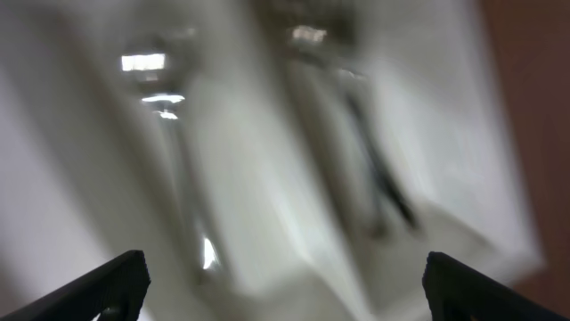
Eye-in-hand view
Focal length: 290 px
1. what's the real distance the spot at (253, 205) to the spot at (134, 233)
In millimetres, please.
75 mm or so.
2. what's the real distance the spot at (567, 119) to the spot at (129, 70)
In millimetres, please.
353 mm or so.
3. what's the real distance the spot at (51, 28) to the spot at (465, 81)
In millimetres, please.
236 mm or so.
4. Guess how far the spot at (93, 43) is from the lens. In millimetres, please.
160 mm or so.
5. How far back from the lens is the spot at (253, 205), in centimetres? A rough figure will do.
Roughly 19 cm.
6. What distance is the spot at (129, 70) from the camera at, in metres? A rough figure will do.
The depth is 0.17 m.
